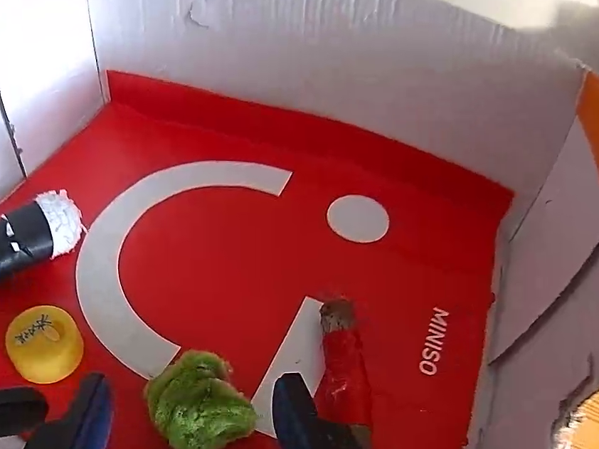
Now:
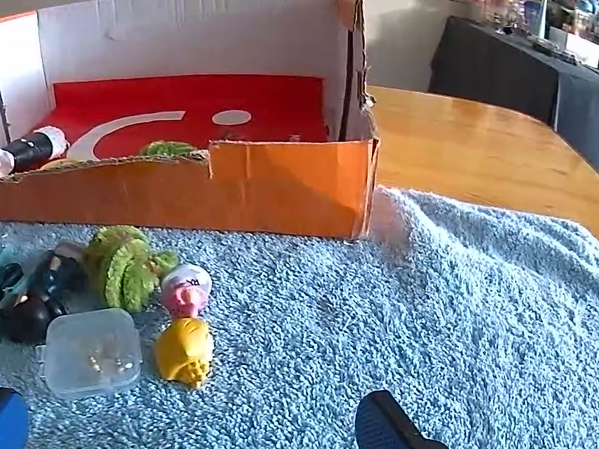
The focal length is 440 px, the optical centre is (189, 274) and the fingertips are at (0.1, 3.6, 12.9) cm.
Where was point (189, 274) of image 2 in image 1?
out of view
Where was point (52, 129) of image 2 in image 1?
[59, 206]
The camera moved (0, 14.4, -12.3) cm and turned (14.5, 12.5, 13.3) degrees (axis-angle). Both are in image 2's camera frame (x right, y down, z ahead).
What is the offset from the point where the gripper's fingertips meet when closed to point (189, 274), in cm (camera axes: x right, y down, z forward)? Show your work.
Same point in image 1: out of view, so can't triangulate
Depth by eye ~ 17.8 cm
Right of the camera = (x - centre x) * depth / focal length = (189 - 189) * 17.8 / 440 = 0.0 cm
Down from the camera = (y - centre y) * depth / focal length = (274 - 274) * 17.8 / 440 = 0.0 cm
From the fingertips = (right, down, depth) - fingertips = (0.0, 0.0, 17.8) - (0.1, 3.6, 12.9) = (-0.1, -3.6, 4.9) cm
Would the fingertips close on that exact spot? no
